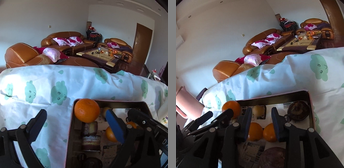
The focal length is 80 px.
Can you tell how far the orange seen at (87,112) is from the camera?
1: 24.9 cm 2: 12.6 cm
2
which of the spot at (45,48) and the spot at (111,106) does the camera see from farther away
1: the spot at (45,48) 2: the spot at (111,106)
1
Depth estimate for the dark metal tray seen at (120,102), please.
1: 29.7 cm 2: 16.7 cm
2
The spot at (36,111) nearer to the lens than the spot at (107,99)?
1: No 2: Yes
2
What distance separates the spot at (119,68) from the camera?
1: 193.1 cm 2: 274.2 cm
2
